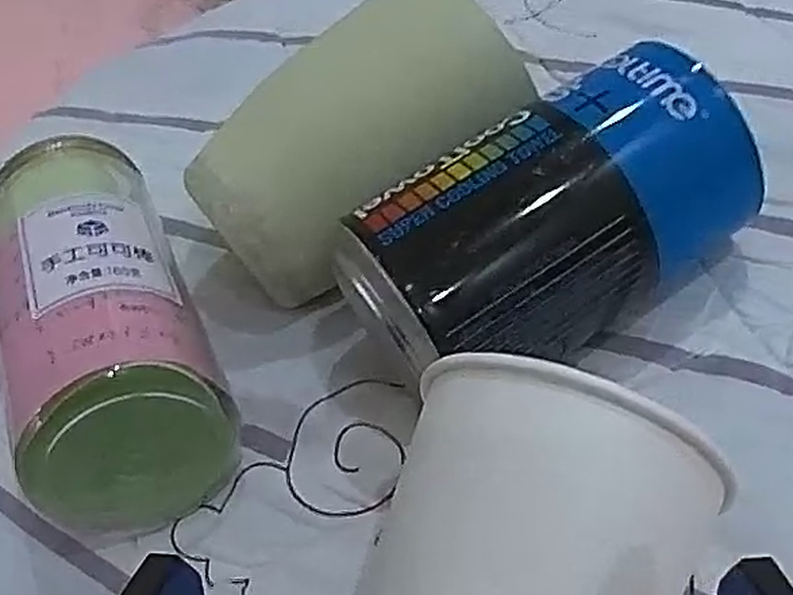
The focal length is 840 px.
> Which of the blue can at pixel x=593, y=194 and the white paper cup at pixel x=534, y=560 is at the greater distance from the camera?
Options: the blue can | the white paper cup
the blue can
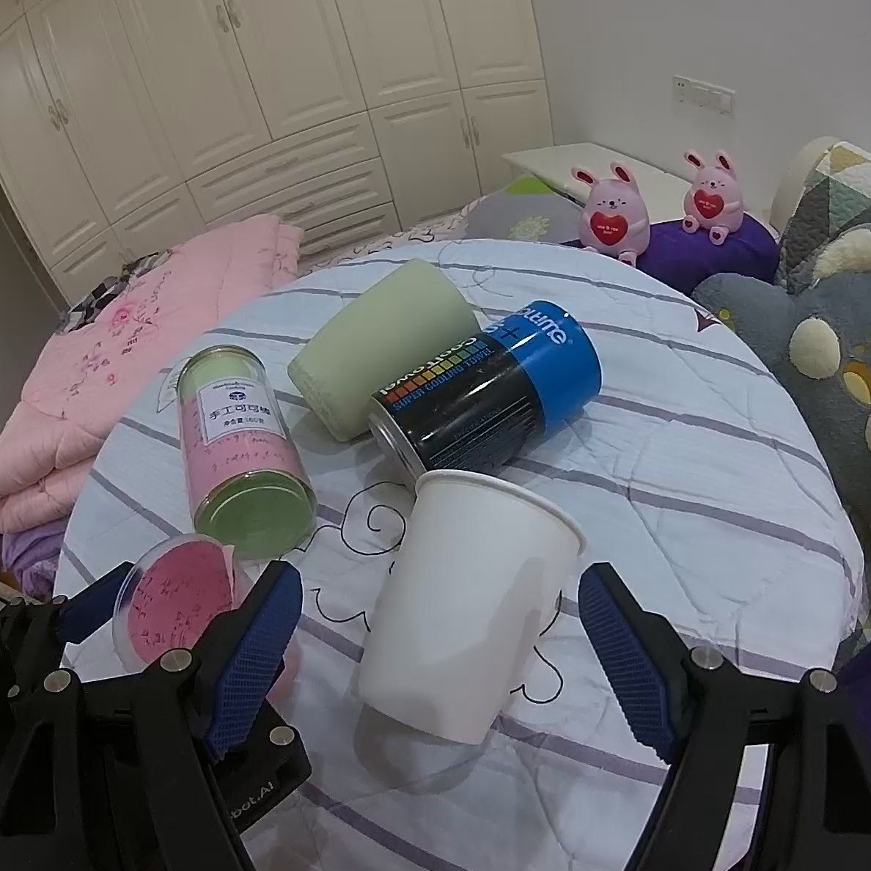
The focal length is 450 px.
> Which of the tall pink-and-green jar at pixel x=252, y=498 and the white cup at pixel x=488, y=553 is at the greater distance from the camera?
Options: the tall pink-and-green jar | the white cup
the tall pink-and-green jar
